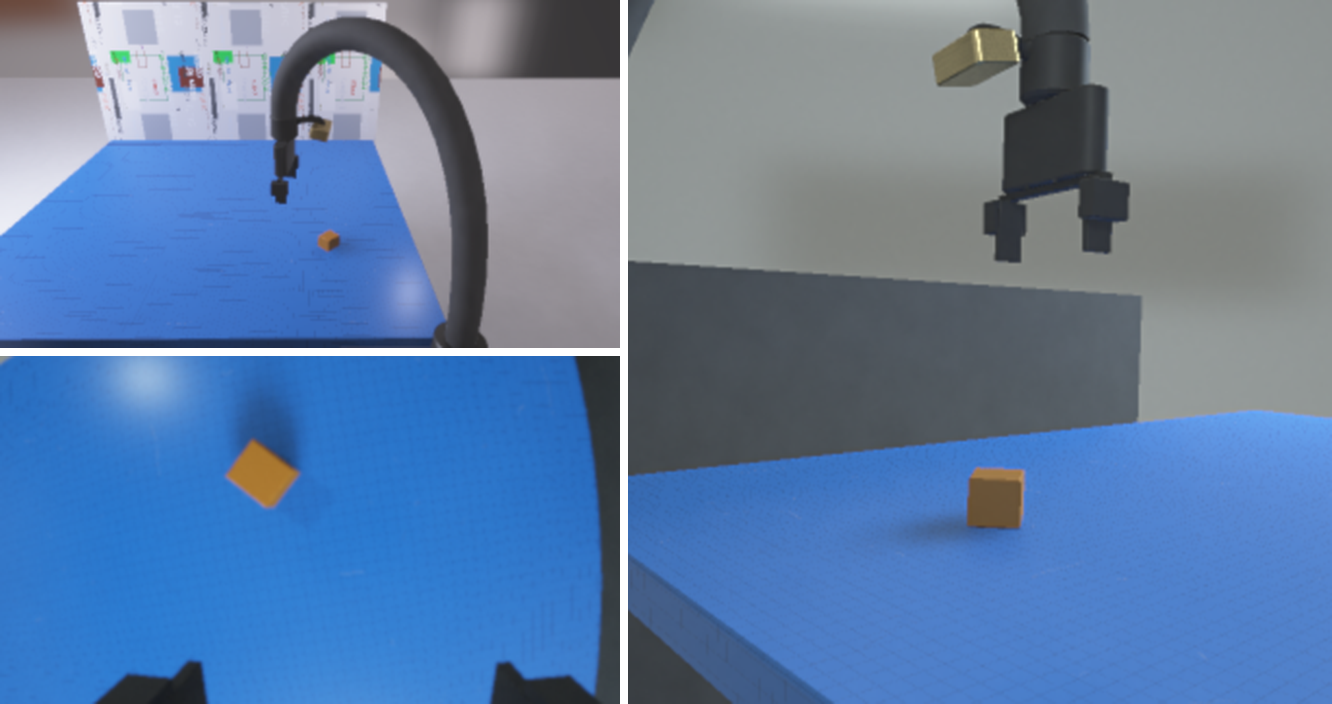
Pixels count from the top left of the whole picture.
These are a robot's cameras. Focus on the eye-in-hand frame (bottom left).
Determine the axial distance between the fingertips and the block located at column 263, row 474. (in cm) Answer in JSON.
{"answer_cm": 14.9}
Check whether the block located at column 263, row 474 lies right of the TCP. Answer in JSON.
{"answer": false}
